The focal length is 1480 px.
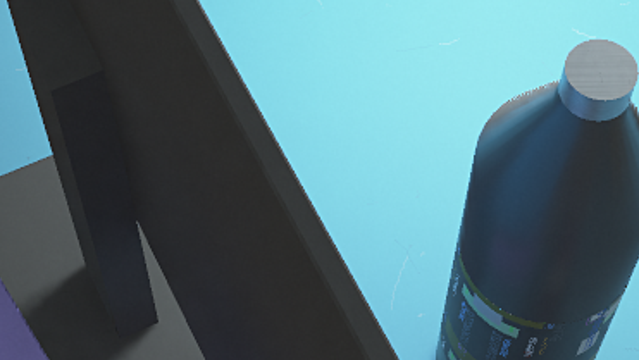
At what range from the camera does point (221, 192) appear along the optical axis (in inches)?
19.40

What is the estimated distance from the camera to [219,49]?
0.433 meters

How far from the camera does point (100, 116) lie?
2.199 ft

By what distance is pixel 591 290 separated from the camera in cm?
69.2
